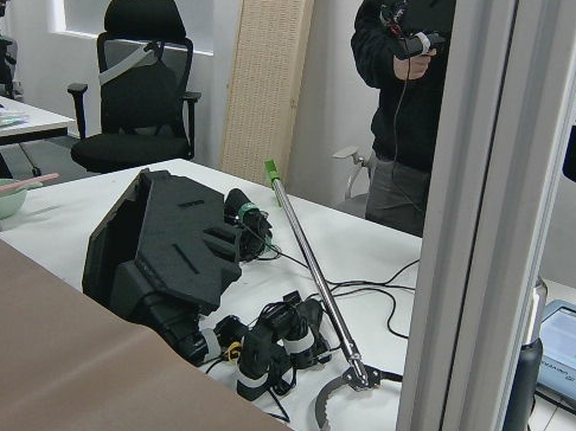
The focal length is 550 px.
**Please estimate how far the point at 26,226 lies from the point at 127,126. In centimetres, please.**
The vector from the point at 26,226 to the point at 127,126 has a length of 208.6 centimeters.

**What depth would a depth sensor at the camera report for the point at 450,160 in centimetres?**
Measured from the camera, the point at 450,160 is 29.3 centimeters away.

**Find which of the point at 72,315 and the point at 155,110 lies farther from the camera.**
Between the point at 72,315 and the point at 155,110, the one lying at greater depth is the point at 155,110.

**What depth would a depth sensor at the camera report for the point at 245,120 in centimetres?**
The image puts the point at 245,120 at a depth of 275.1 centimeters.

